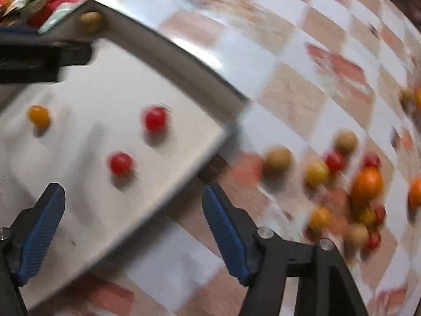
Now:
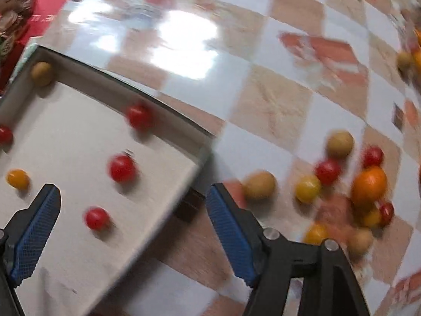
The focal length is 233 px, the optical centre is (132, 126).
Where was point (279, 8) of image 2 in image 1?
[309, 24]
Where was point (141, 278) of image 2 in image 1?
[150, 236]
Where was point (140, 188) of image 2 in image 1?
[168, 143]
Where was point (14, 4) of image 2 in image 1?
out of view
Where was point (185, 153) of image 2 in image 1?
[215, 119]
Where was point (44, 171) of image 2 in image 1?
[70, 112]
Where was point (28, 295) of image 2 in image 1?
hidden
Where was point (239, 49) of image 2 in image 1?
[271, 46]
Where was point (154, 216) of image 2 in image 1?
[177, 171]
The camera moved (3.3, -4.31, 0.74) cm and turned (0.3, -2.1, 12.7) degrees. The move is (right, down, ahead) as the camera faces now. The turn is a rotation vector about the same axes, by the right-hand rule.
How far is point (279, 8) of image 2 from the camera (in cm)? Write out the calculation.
In image 1: (309, 24)
Lens distortion: too large to triangulate
Depth ≈ 19.1 cm
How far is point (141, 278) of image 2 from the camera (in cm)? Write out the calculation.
In image 1: (150, 236)
Lens distortion: too large to triangulate
Depth ≈ 16.6 cm
